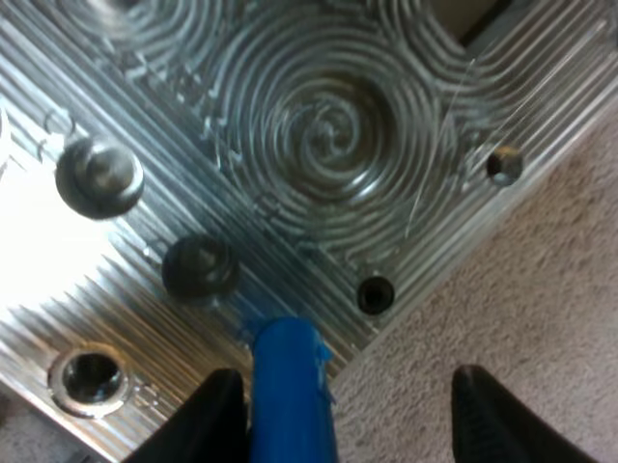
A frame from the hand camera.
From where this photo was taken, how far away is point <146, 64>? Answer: 13.0 centimetres
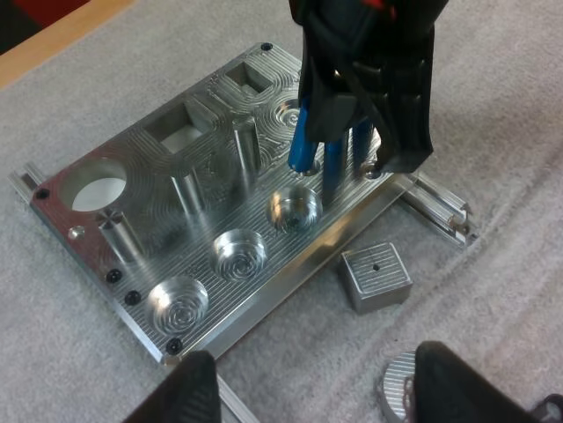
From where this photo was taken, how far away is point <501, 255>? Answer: 41.6 centimetres
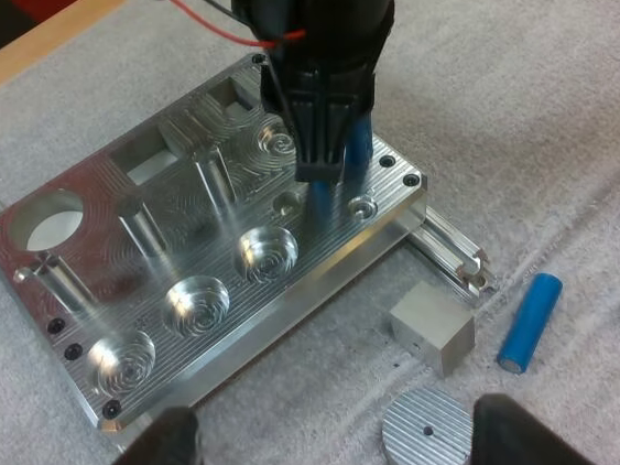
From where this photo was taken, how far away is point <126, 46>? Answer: 62.3 centimetres
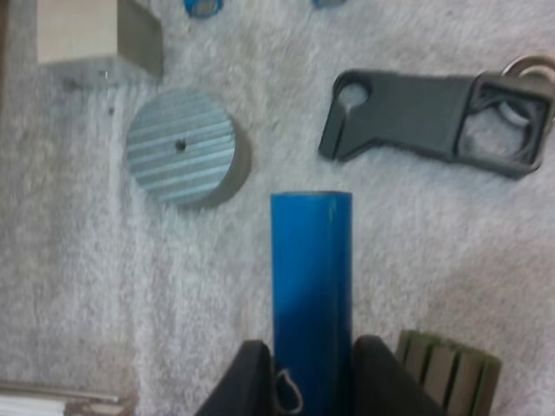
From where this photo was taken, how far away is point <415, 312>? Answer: 23.5 centimetres
